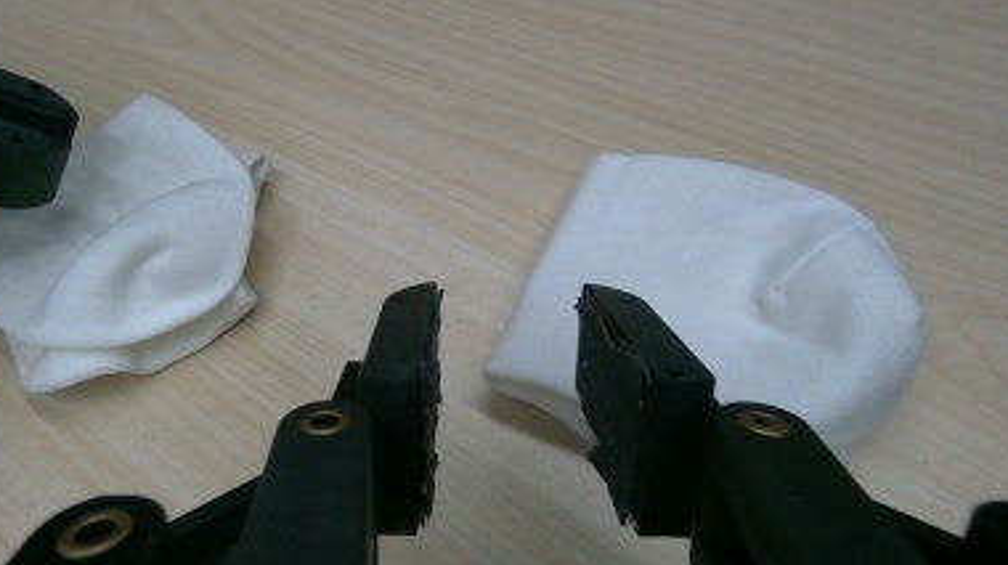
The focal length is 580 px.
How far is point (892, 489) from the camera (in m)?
0.131
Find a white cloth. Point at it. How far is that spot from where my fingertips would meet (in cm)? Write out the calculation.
Where the fingertips would meet: at (503, 338), depth ~ 11.2 cm
White cloth: at (102, 274), depth ~ 14.7 cm
Forward = object depth - fingertip depth = 14.7 - 11.2 = 3.5 cm
Right of the fingertips ~ -10.0 cm
Down from the fingertips ~ -1.4 cm
Straight-line distance = sqrt(forward**2 + right**2 + down**2) = sqrt(3.5**2 + (-10.0)**2 + (-1.4)**2) = 10.7 cm
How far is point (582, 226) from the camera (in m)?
0.156
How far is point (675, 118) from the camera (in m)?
0.205
